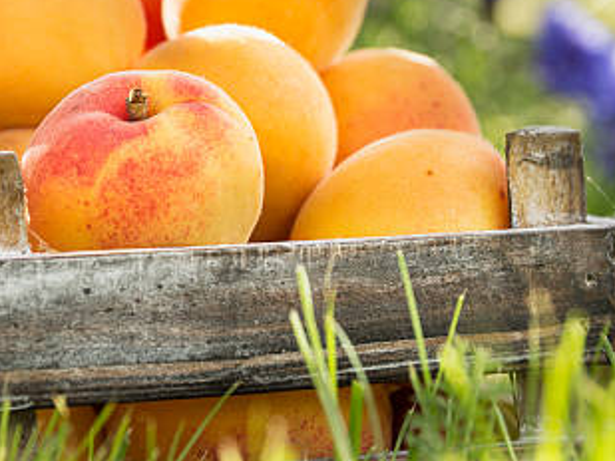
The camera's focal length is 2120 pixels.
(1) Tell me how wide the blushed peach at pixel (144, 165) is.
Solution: My estimate is 5.4 cm.
